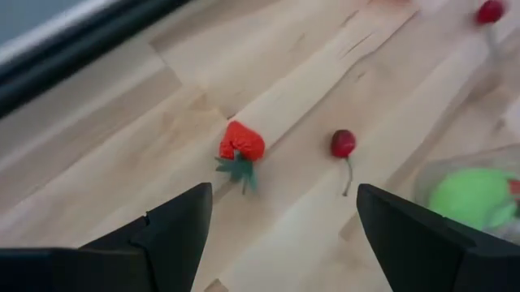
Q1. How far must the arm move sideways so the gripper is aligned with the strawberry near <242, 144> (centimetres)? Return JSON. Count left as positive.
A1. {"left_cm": 2.4}

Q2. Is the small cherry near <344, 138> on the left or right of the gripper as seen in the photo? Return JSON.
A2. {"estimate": "right"}

